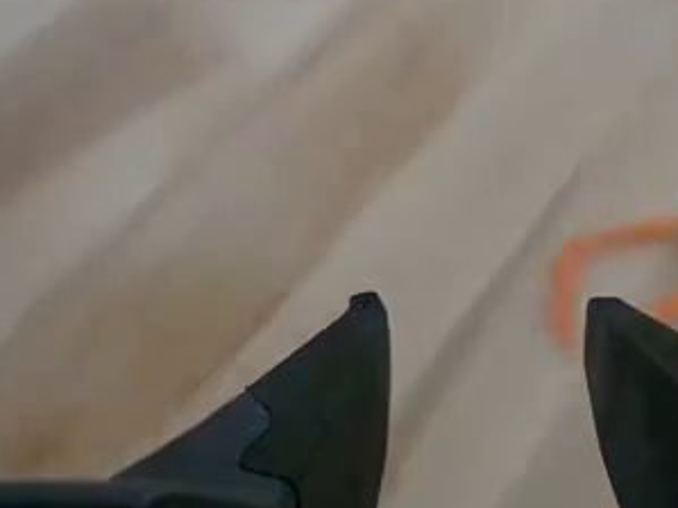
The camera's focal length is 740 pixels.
1. Determine whether the surface at <205, 323> is located at a distance greater than 8.9 cm from the camera. Return a boolean.
True
2. The surface at <320, 407> or the surface at <565, 379>, which one's closer?
The surface at <320, 407>.
3. The surface at <298, 85> or the surface at <615, 166>, which one's closer?
The surface at <298, 85>.
4. how far the surface at <205, 323> from the surface at <636, 94>
Around 16 cm.
5. For this image, determine the depth of the surface at <636, 94>.
Around 24 cm.
6. How far from the camera would you say the surface at <268, 23> is?
Around 19 cm.
7. Now find how far the surface at <298, 85> is from the surface at <615, 166>.
Around 11 cm.
